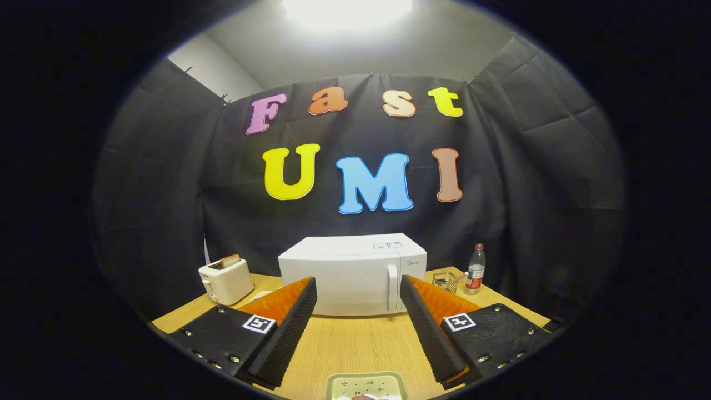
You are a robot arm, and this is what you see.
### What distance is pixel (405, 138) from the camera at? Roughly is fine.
About 84 centimetres

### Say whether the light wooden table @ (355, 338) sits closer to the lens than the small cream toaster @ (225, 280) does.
Yes

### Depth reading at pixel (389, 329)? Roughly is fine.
About 38 centimetres

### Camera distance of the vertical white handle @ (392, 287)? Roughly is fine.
About 44 centimetres

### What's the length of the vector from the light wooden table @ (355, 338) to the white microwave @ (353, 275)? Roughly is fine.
About 21 centimetres

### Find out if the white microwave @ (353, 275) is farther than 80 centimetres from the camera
No

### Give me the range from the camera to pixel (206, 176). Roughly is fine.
About 80 centimetres

